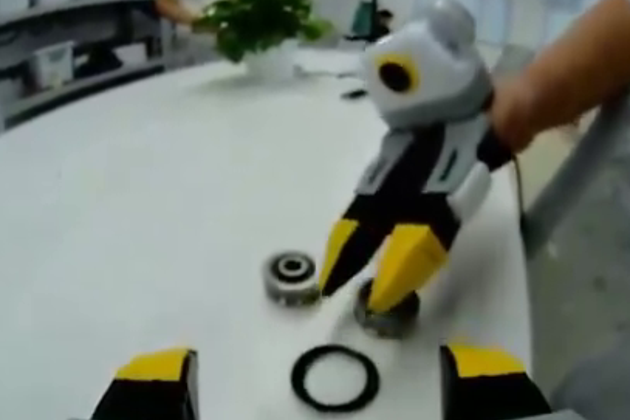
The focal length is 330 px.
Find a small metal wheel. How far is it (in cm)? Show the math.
Position in the image: (288, 271)
Endpoints: (291, 251), (291, 306)
Span in pixels = 306 - 251 = 55 px
Actual span ≈ 3.9 cm
Depth = focal length · actual span / span in pixels = 330 · 3.9 / 55 = 23.4 cm
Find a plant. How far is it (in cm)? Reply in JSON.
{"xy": [249, 20], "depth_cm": 74.7}
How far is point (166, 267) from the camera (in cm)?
24.4
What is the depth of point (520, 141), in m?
0.22
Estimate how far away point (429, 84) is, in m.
0.18
